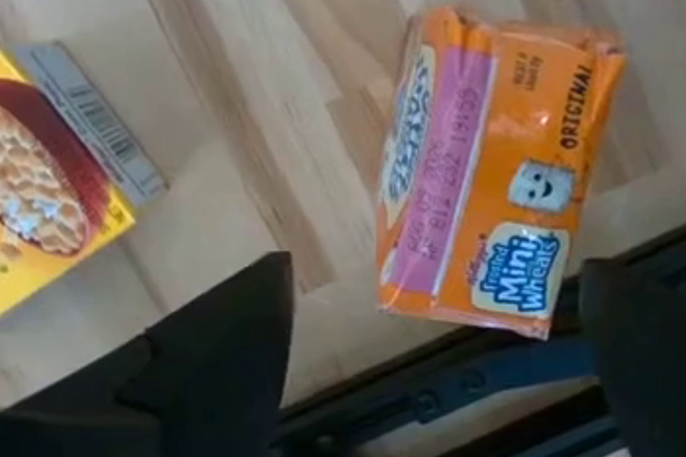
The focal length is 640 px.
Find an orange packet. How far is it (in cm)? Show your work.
Pixel: (496, 175)
Opposite edges: (456, 322), (522, 23)
Size in pixels = sqrt((522 - 456)^2 + (322 - 23)^2) = 306 px
Actual size: about 6.8 cm
Distance from the camera = focal length * actual size / size in pixels = 640 * 6.8 / 306 = 14.2 cm
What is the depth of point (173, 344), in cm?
7.2
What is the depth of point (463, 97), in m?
0.133
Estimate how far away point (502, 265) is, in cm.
13.9
